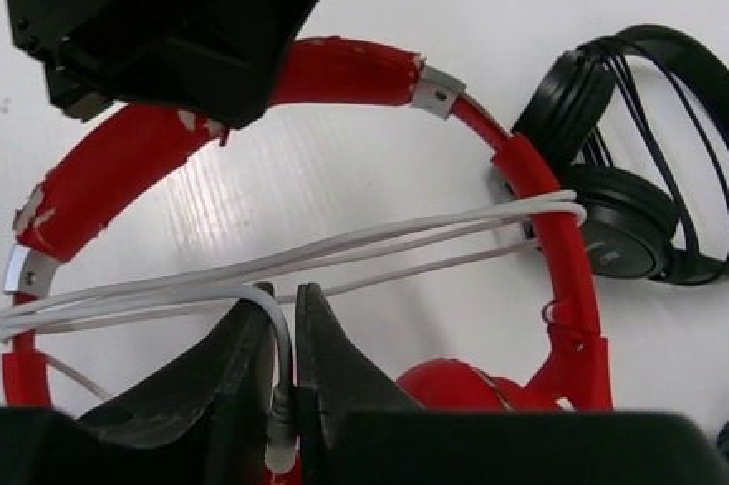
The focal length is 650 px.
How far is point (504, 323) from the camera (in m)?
0.340
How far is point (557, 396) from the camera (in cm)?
19.4
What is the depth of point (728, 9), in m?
0.426
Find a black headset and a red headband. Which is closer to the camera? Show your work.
Black headset: at (635, 217), depth ≈ 30.3 cm
Red headband: at (146, 143), depth ≈ 19.6 cm
Compare the depths: 19.6 < 30.3
Closer: red headband
